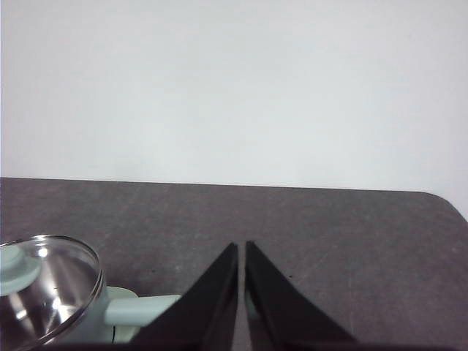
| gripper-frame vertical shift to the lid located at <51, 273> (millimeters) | down by 169 |
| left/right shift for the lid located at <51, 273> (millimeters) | left by 214 |
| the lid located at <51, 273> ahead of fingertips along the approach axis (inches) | 8.1 |
